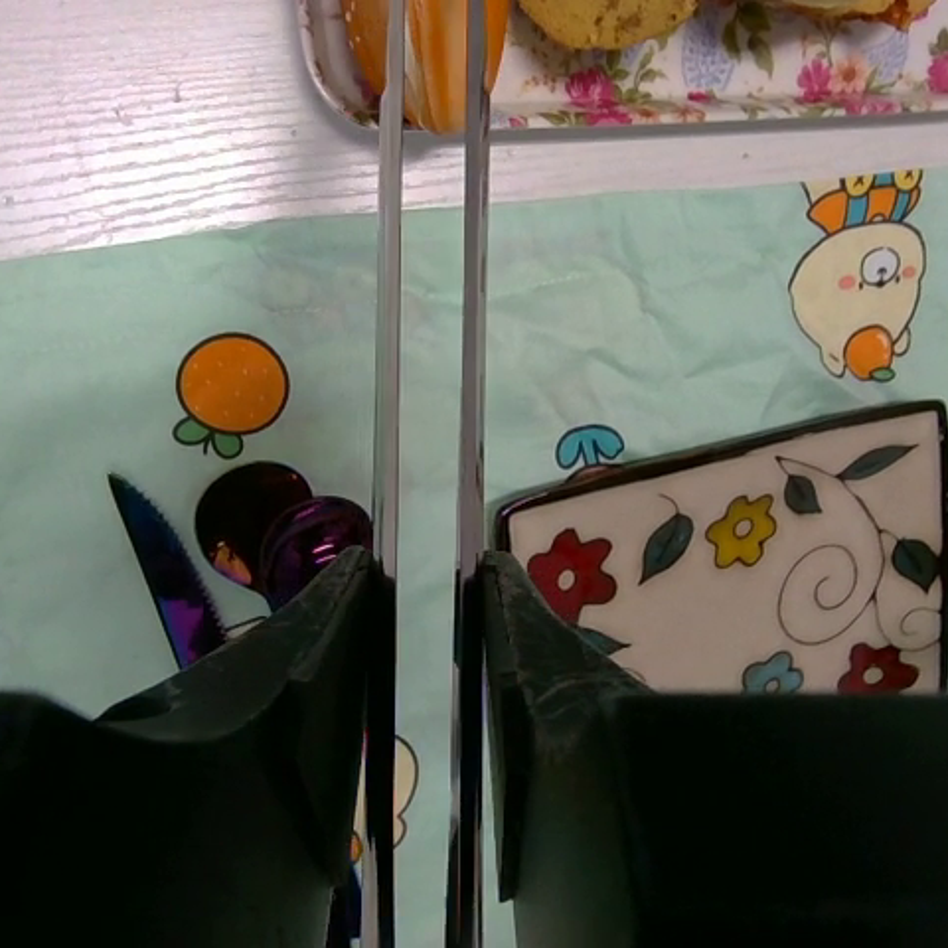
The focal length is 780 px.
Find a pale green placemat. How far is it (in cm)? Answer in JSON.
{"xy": [670, 316], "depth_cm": 29.9}
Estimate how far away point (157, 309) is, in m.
0.243
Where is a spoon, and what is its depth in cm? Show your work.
Pixel: (285, 534)
Edges: (258, 575), (360, 508)
Size in the image = √((360 − 258)² + (575 − 508)²) = 122 px
Physical size ≈ 4.1 cm
Depth = focal length × physical size ÷ size in the image = 780 × 4.1 ÷ 122 = 26.2 cm
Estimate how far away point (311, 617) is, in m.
0.105
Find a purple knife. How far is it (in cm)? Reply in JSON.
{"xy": [157, 563], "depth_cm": 25.9}
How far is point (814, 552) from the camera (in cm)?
33.6
